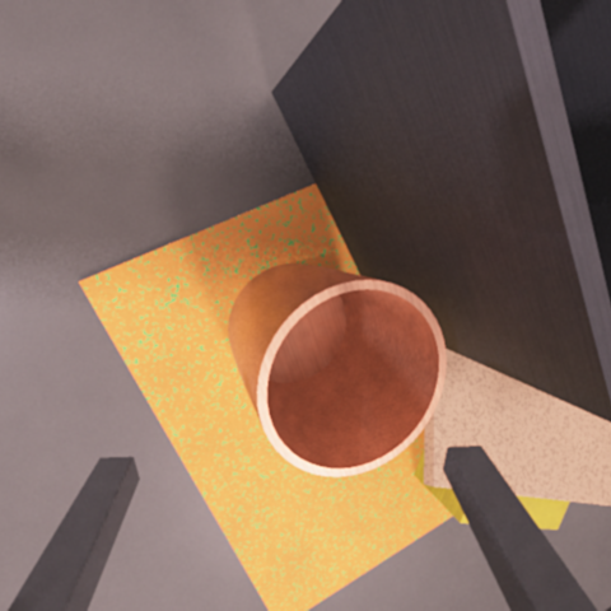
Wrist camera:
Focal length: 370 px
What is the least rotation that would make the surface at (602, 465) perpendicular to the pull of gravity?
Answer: 27 degrees
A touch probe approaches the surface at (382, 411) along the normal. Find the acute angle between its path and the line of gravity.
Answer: 90 degrees
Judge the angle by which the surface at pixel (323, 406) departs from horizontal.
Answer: 88 degrees
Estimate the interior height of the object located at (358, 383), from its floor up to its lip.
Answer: 8.2 centimetres
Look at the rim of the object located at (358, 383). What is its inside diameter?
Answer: 7.4 centimetres
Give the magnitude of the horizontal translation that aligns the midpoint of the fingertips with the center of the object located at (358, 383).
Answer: 3.8 centimetres
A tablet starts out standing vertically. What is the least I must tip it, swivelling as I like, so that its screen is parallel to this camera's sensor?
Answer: 66 degrees
